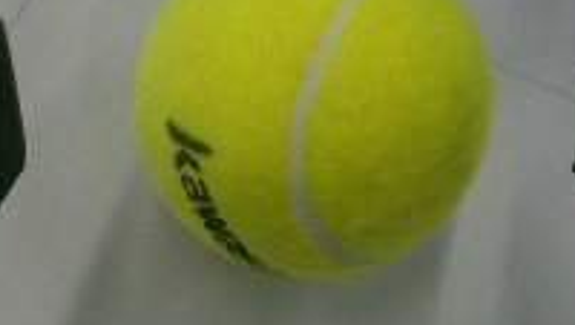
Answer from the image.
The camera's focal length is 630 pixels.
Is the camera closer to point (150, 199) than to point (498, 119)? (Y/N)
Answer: Y
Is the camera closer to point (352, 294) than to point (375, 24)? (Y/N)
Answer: N
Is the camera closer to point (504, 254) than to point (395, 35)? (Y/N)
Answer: N
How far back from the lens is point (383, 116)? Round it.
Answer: 10 cm
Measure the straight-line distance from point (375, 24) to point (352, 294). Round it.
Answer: 7 cm
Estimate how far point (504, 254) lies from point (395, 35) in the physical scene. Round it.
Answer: 8 cm
